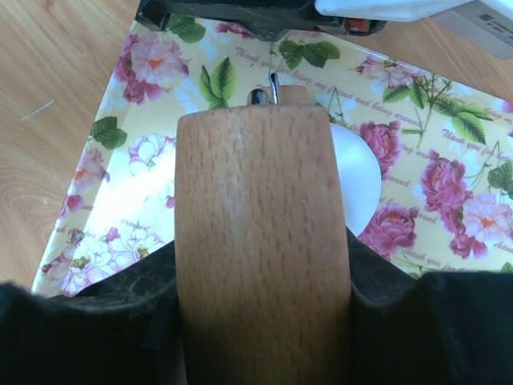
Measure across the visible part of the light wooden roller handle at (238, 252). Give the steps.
True size ≈ 3.2 cm
Endpoints: (176, 253), (347, 251)
Apparent size = √((347 − 176)² + (253 − 251)²) = 171 px
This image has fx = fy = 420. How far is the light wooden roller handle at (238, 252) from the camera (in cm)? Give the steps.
Depth = focal length × true size / apparent size = 420 × 3.2 / 171 = 7.9 cm
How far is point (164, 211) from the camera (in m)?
0.250
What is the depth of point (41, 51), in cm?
25.4
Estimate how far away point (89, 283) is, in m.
0.249
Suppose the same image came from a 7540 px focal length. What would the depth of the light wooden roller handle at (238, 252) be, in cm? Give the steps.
Depth = focal length × true size / apparent size = 7540 × 3.2 / 171 = 141.1 cm
